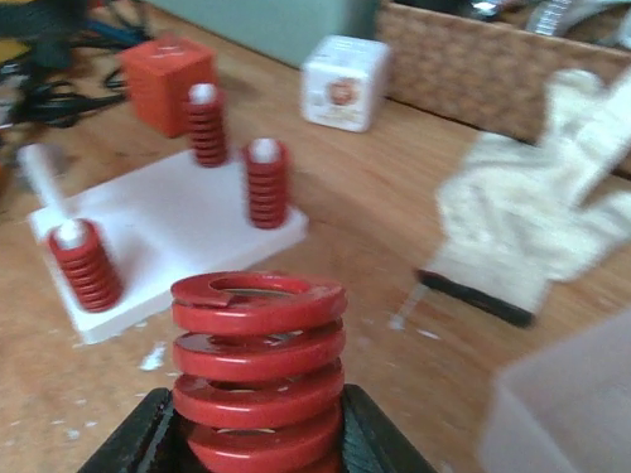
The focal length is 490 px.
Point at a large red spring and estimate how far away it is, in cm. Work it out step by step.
Pixel: (256, 391)
Edge pixels: (177, 409), (341, 409)
Size in the image = 341 - 177 = 164 px
Real size ≈ 2.6 cm
Depth = focal length × real size / size in the image = 490 × 2.6 / 164 = 7.8 cm
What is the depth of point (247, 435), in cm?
7.3
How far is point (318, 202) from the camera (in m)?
0.364
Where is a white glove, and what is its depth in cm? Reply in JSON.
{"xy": [518, 231], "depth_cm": 31.8}
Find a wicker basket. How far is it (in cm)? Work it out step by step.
Pixel: (476, 73)
Edge pixels: (484, 130), (509, 25)
Size in the image = √((509 - 484)² + (130 - 25)²) = 108 px
Real size ≈ 8.2 cm
Depth = focal length × real size / size in the image = 490 × 8.2 / 108 = 37.2 cm
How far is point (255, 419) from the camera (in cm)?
7.0
